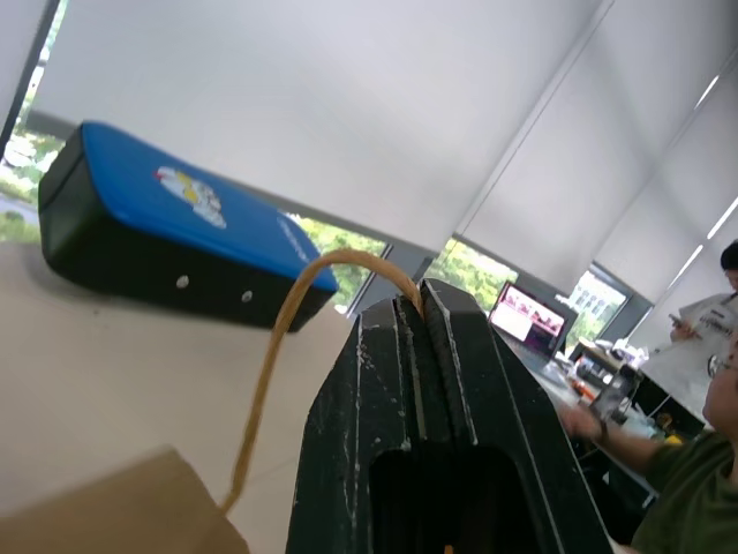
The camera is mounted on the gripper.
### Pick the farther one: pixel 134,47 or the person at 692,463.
That would be the person at 692,463.

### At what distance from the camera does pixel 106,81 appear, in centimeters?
Close to 68.0 centimeters.

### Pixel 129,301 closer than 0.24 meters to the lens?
no

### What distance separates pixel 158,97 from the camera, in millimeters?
Maybe 737 millimeters.

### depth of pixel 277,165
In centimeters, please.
96.6 centimeters from the camera.

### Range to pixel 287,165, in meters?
Roughly 0.984 meters from the viewpoint.

